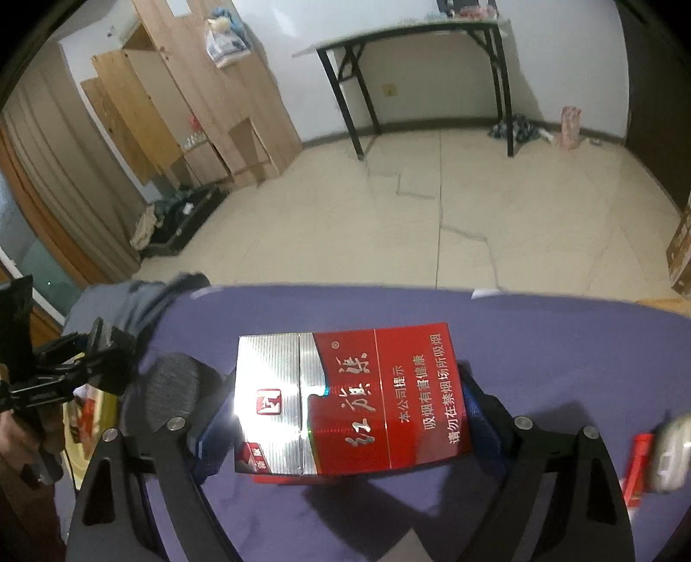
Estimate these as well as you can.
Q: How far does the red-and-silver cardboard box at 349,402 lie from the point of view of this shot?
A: About 8.6 cm.
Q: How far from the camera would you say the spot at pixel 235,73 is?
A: About 115.8 cm.
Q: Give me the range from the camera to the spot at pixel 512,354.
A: About 14.4 cm.
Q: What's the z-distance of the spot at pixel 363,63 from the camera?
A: About 126.0 cm.
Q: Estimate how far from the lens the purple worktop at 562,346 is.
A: About 13.1 cm.
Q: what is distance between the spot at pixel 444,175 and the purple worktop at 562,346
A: About 123.1 cm.
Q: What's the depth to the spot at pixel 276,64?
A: About 133.6 cm.
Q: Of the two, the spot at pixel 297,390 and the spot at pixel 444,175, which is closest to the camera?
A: The spot at pixel 297,390.
